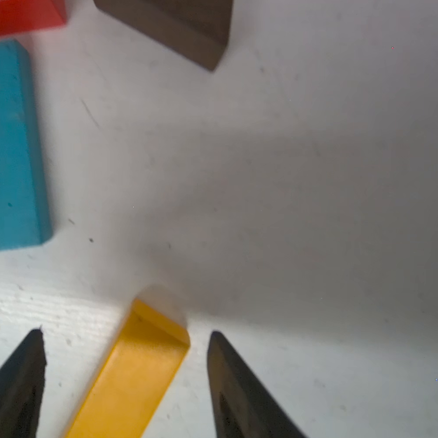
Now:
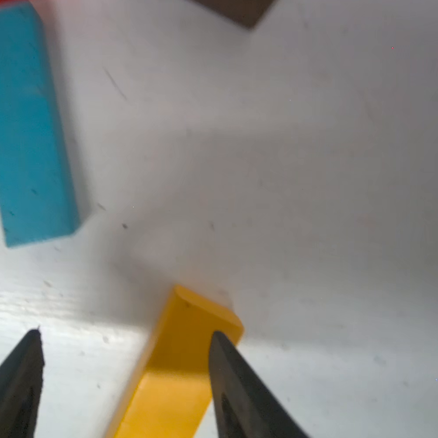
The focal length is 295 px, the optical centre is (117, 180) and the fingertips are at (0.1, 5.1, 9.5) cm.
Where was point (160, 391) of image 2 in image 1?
[111, 395]
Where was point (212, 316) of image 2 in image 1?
[161, 330]
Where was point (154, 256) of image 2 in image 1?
[115, 270]
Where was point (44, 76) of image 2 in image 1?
[25, 104]
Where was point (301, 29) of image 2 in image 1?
[257, 73]
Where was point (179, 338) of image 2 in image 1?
[132, 347]
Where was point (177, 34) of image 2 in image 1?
[146, 72]
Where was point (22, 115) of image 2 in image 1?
[3, 137]
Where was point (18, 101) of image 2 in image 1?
[1, 123]
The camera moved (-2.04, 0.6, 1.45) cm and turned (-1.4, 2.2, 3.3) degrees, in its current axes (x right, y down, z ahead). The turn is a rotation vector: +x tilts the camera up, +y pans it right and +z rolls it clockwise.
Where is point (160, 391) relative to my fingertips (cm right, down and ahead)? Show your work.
Match in image 1: (111, 395)
Lens distortion: small
Without the rotation = (111, 395) rotated by (1.4, -2.2, -3.3) degrees = (112, 385)
Parallax in x = 112 - 160 = -48 px
Pixels from centre = 112 - 117 = -5 px
Depth = (focal length * move right - pixels from centre * move ahead) / parallax = (295 * (-2.04) - (-5) * 1.45) / (-48) = (-601.8 - (-7.25)) / (-48) = -594.55 / (-48) = 12.4 cm
Right of the camera ~ 1.8 cm
Down from the camera ~ 8.3 cm
Offset = (right, down, depth) - fingertips = (1.8, 8.3, 12.4) - (0.1, 5.1, 9.5) = (1.7, 3.2, 2.9) cm
If I closed now, would that point be between the fingertips? no
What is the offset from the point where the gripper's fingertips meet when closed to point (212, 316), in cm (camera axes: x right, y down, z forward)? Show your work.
Match in image 1: (161, 330)
Lens distortion: small
Without the rotation = (161, 330) rotated by (1.4, -2.2, -3.3) degrees = (157, 318)
Parallax in x = 157 - 212 = -55 px
Pixels from centre = 157 - 117 = 40 px
Depth = (focal length * move right - pixels from centre * move ahead) / parallax = (295 * (-2.04) - 40 * 1.45) / (-55) = (-601.8 - 58) / (-55) = -659.8 / (-55) = 12.0 cm
Right of the camera ~ 3.9 cm
Down from the camera ~ 5.2 cm
Offset = (right, down, depth) - fingertips = (3.9, 5.2, 12.0) - (0.1, 5.1, 9.5) = (3.8, 0.1, 2.5) cm
If I closed now, would that point be between the fingertips? no
